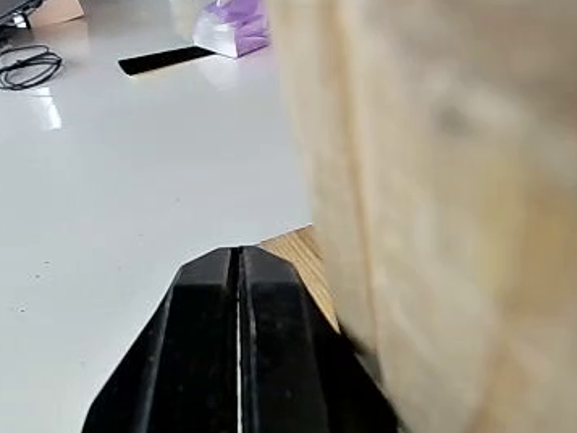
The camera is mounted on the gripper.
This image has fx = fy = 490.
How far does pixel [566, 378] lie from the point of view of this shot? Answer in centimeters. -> 7.6 centimeters
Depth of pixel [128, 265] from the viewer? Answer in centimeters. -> 33.5 centimeters
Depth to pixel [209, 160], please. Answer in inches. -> 17.5 inches
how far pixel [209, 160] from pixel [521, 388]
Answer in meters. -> 0.394 meters
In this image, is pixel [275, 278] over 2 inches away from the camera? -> Yes
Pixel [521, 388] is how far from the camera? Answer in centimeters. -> 7.1 centimeters
